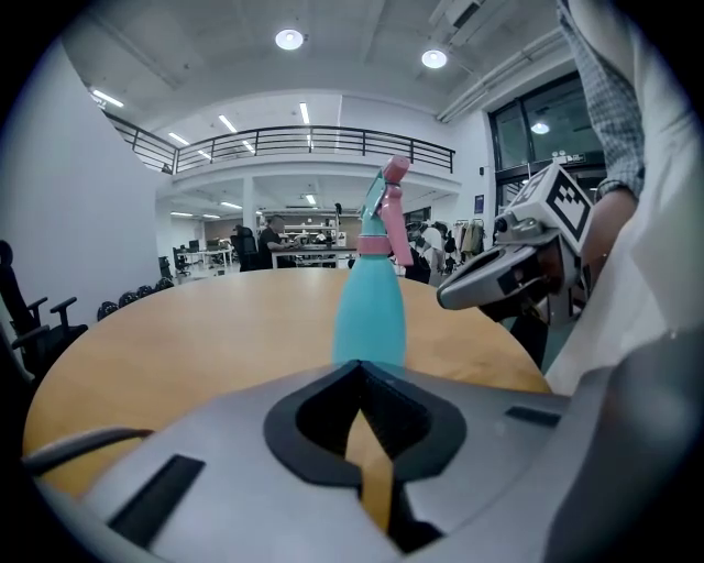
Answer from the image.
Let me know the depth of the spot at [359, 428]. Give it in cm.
About 10.9 centimetres
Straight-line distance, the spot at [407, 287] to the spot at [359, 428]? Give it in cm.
About 47.1 centimetres
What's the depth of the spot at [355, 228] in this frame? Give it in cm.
About 501.7 centimetres
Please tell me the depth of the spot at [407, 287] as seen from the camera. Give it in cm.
About 53.5 centimetres
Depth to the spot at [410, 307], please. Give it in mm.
About 368 millimetres
